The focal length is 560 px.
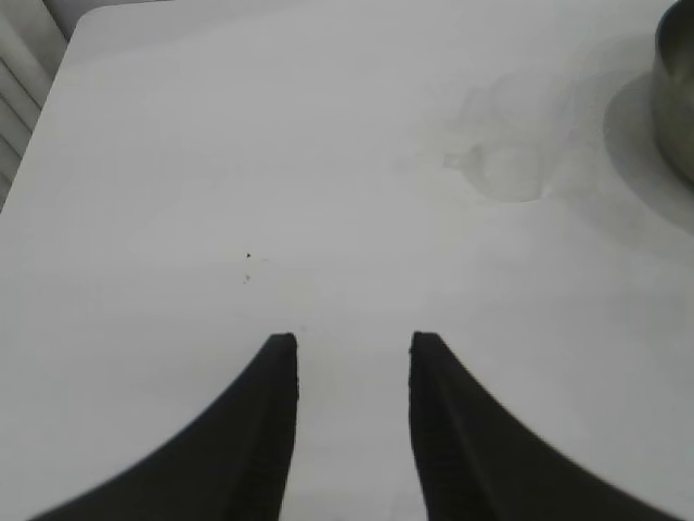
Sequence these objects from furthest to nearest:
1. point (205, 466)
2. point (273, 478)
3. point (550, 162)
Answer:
point (550, 162)
point (273, 478)
point (205, 466)

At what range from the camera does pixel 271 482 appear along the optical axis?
0.092m

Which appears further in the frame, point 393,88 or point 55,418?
point 393,88

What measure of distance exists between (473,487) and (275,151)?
0.340 m

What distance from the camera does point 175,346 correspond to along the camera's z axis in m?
0.307

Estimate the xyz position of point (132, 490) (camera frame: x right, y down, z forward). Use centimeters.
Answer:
(-2.6, 2.9, 6.6)

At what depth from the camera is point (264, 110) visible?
413mm

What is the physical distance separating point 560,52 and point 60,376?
1.341 ft

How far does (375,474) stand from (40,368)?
0.187 m

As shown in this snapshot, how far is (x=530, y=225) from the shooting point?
0.346 meters

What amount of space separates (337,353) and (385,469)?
0.210ft

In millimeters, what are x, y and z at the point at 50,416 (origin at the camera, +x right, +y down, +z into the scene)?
(-155, 87, 288)

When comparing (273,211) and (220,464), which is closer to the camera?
(220,464)

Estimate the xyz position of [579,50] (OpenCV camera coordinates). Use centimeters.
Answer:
(17.5, -15.2, 43.9)

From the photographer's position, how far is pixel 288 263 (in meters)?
0.336

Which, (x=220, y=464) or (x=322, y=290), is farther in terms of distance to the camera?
(x=322, y=290)

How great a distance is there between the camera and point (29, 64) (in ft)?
1.536

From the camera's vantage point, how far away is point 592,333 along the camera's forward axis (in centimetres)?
30.4

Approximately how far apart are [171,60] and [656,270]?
37.9 cm

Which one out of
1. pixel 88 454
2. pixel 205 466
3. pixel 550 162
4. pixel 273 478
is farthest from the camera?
pixel 550 162

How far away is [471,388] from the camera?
0.096 m

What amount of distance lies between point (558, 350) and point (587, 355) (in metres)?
0.014

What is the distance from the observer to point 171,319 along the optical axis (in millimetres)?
317
